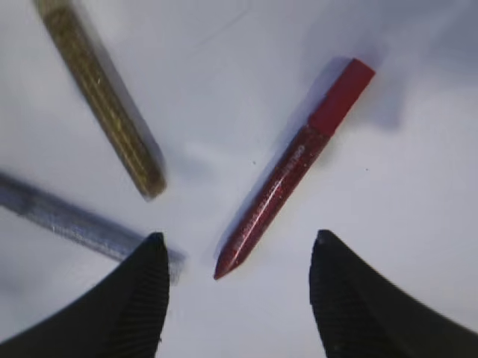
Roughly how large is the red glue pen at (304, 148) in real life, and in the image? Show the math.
Real span ≈ 13.1 cm
Opposite edges: (214, 277), (364, 64)
Span in pixels = √((364 - 214)² + (277 - 64)²) = 261 px
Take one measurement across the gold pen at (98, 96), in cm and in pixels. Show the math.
Real span ≈ 1.4 cm
Opposite edges: (88, 102), (113, 88)
Span in pixels = √((113 - 88)² + (102 - 88)²) = 29 px
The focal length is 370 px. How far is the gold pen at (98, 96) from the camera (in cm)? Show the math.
Depth = focal length · real span / span in pixels = 370 · 1.4 / 29 = 17.9 cm
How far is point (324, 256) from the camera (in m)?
0.102
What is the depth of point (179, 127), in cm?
18.8
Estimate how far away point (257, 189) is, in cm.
19.1
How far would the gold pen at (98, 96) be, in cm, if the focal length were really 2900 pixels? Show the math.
Depth = focal length · real span / span in pixels = 2900 · 1.4 / 29 = 140.0 cm
